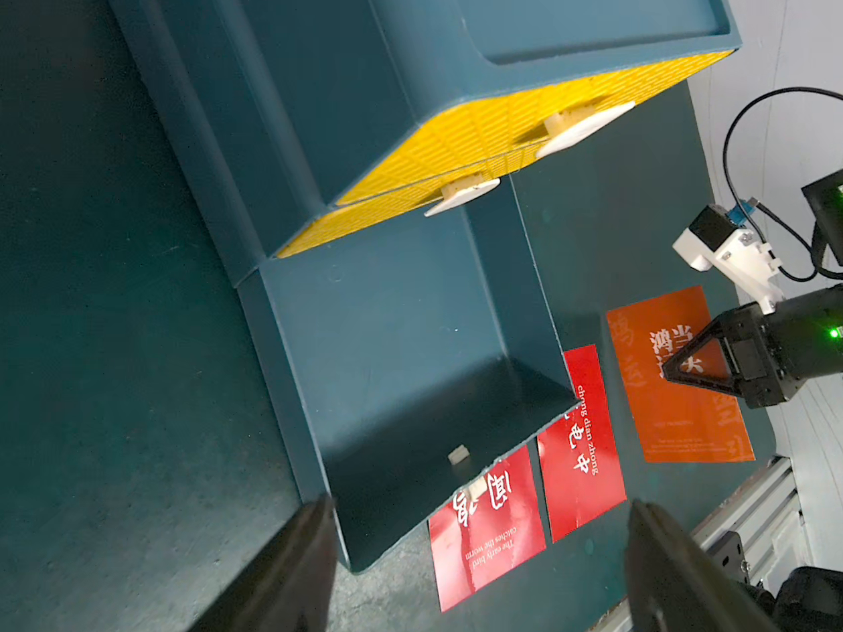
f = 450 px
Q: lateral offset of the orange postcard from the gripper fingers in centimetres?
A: right: 18.1
